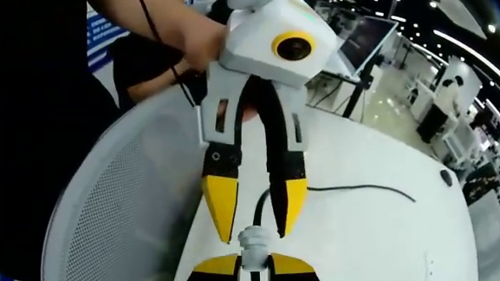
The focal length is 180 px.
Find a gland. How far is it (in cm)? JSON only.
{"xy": [256, 248], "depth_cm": 11.0}
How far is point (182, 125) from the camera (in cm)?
30.3
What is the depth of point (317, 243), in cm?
28.4
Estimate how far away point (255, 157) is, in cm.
38.8
